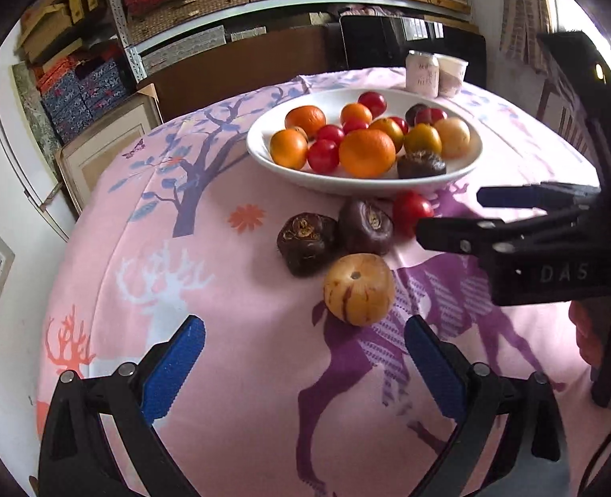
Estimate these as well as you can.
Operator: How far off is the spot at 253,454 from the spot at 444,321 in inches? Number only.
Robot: 5.2
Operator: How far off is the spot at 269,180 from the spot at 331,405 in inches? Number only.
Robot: 7.8
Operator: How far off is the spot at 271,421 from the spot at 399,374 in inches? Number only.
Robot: 2.9
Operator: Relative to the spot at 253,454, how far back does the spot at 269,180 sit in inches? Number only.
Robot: 5.4
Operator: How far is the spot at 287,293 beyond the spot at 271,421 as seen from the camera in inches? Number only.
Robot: 1.9
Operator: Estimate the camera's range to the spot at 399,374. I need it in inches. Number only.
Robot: 4.5
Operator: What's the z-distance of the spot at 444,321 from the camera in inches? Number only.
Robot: 5.0
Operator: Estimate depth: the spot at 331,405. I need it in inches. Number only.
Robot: 4.3
